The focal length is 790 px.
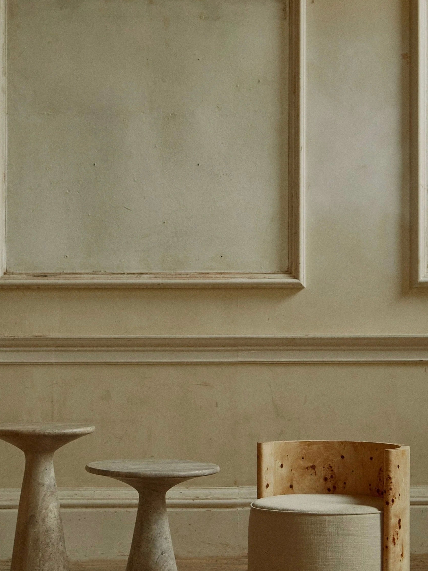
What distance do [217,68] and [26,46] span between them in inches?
31.8

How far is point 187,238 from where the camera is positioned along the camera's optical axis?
3350 millimetres

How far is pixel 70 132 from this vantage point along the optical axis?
3.36m

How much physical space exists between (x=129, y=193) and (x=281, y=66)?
0.84 meters

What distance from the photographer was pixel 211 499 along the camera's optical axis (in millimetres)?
3244

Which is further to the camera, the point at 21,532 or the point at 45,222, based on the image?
the point at 45,222

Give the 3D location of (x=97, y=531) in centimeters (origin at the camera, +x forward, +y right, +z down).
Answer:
(320, -48, 101)

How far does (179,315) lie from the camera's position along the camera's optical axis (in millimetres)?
3331

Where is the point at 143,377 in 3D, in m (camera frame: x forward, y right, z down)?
(3.31, -0.29, 0.39)

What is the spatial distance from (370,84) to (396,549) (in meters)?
2.10

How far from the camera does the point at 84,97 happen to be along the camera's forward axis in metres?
3.36

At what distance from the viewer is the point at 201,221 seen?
3.35 meters

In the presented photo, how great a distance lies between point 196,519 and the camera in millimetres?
3227

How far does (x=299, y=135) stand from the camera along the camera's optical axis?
336cm

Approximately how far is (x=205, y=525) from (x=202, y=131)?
1651 millimetres

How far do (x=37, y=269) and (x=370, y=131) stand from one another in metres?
1.53

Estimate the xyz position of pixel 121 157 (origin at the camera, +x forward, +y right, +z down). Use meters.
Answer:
(3.36, -0.39, -0.54)

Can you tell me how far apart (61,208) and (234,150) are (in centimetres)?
77

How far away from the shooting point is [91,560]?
3.18 m

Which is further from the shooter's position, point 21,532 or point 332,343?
point 332,343
